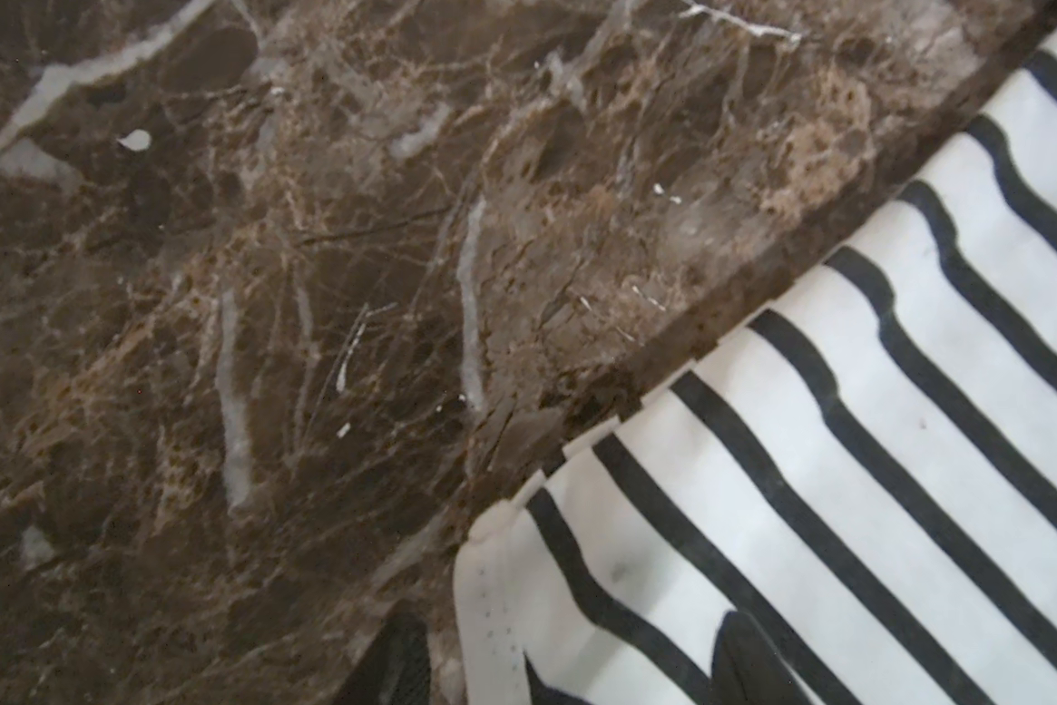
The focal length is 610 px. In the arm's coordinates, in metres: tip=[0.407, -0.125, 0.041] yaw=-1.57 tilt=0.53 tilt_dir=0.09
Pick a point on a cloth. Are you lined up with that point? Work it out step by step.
Cloth: at (1052, 471)
Where the gripper would land: (576, 578)
Offset right in the picture ≈ 0.093 m
Offset up in the picture ≈ 0.020 m
Picture right, in the arm's axes = (cos(yaw), sin(yaw)) = (cos(-1.57), sin(-1.57)) = (0.001, -1.000)
Picture up, in the arm's axes = (-sin(yaw), cos(yaw)) = (1.000, 0.001)
Move = offset right · picture right + offset up · picture up = 0.093 · (0.001, -1.000) + 0.020 · (1.000, 0.001) = (0.020, -0.093) m
Goal = tip + move = (0.407, -0.125) + (0.020, -0.093) = (0.427, -0.218) m
Length of the move = √(0.020² + (-0.093)²) = 0.095 m
Lined up (within 0.02 m)? 0.095 ≥ 0.02, so no
